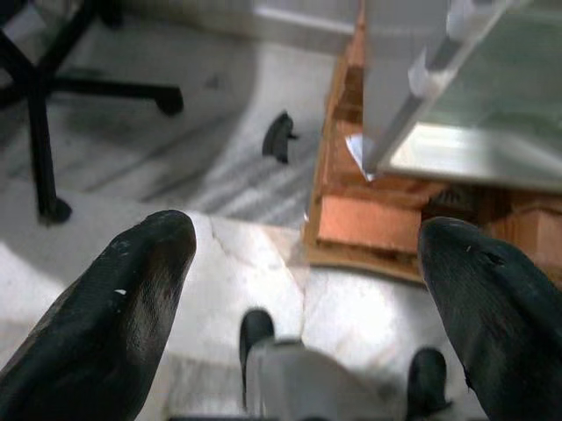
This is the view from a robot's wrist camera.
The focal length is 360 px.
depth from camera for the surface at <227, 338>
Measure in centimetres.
67.5 cm.
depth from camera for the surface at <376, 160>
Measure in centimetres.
53.5 cm.
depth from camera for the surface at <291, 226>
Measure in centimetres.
75.3 cm.
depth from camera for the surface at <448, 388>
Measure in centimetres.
66.5 cm.
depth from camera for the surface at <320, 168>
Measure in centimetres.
74.4 cm.
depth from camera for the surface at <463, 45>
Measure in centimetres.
31.1 cm.
